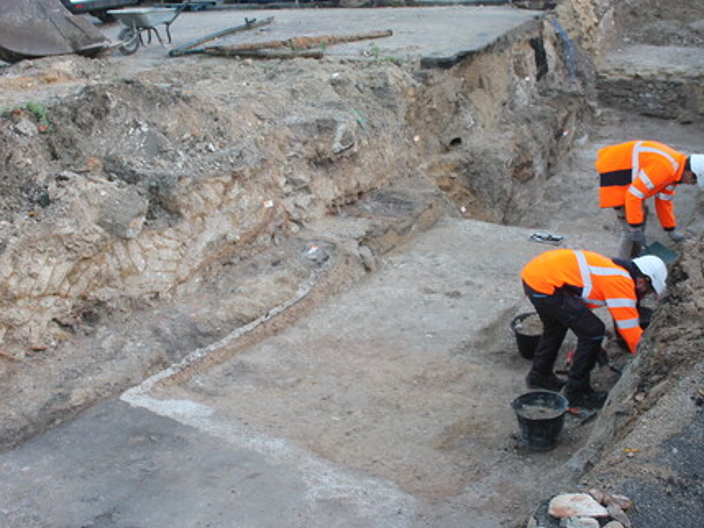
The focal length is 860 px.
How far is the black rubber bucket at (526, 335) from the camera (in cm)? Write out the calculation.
Edge pixels: (518, 313), (531, 359)
Physical size ~ 36.5 cm
Size in pixels = sqrt((531 - 518)**2 + (359 - 313)**2) = 48 px
Depth = focal length * physical size / size in pixels = 860 * 36.5 / 48 = 654.0 cm
